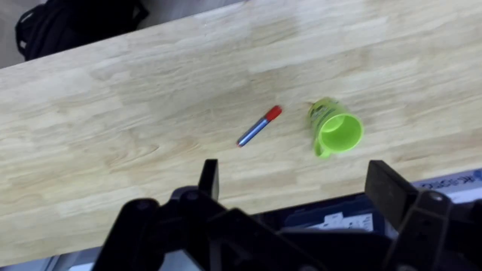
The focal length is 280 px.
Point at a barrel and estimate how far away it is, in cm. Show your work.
Location: (252, 132)
Edge pixels: (237, 145), (266, 119)
Apparent span = √((266 - 237)² + (145 - 119)²) = 39 px
Actual span ≈ 9.3 cm
Depth = focal length × actual span / apparent span = 280 × 9.3 / 39 = 66.8 cm
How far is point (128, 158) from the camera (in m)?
0.660
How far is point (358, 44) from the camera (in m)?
0.550
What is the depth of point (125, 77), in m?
0.572
